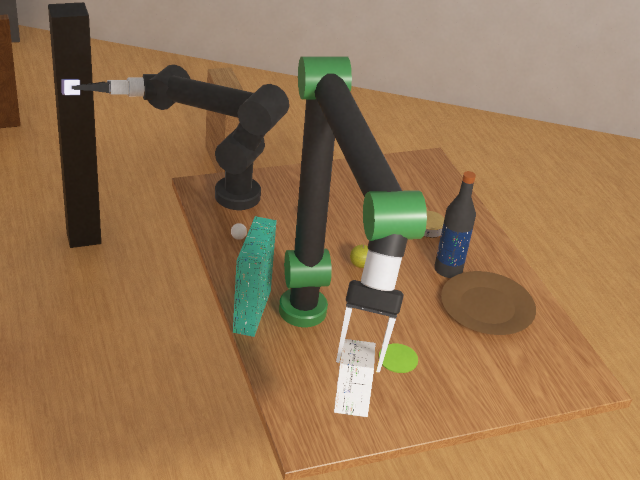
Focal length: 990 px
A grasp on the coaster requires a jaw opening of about 0.08 metres.
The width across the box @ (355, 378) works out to 0.06 metres.
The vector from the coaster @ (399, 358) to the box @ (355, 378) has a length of 0.56 metres.
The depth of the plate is 2.52 metres.
